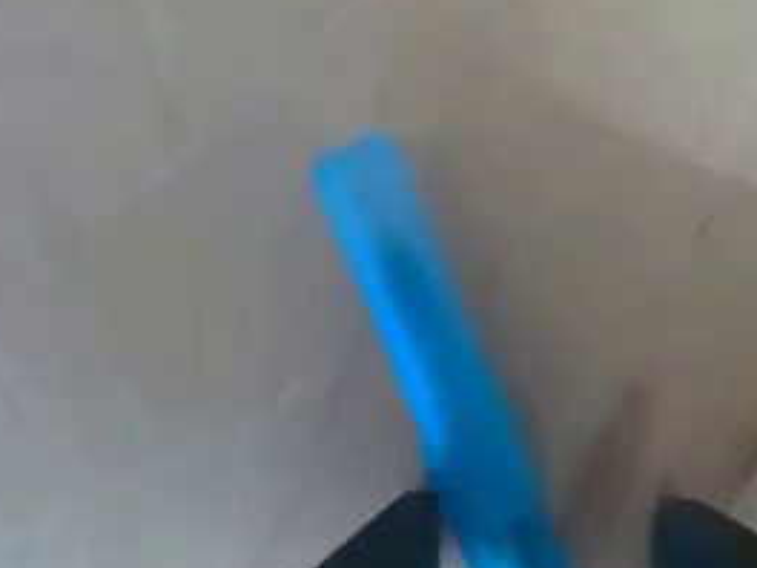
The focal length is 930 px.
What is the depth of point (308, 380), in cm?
10.2
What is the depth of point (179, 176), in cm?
9.4
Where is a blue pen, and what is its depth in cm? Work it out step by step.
Pixel: (448, 426)
Opposite edges: (463, 559), (551, 524)
Span in the image = sqrt((551 - 463)**2 + (559 - 524)**2) = 95 px
Actual span ~ 1.1 cm
Depth = focal length * actual span / span in the image = 930 * 1.1 / 95 = 10.8 cm
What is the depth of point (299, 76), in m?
0.09
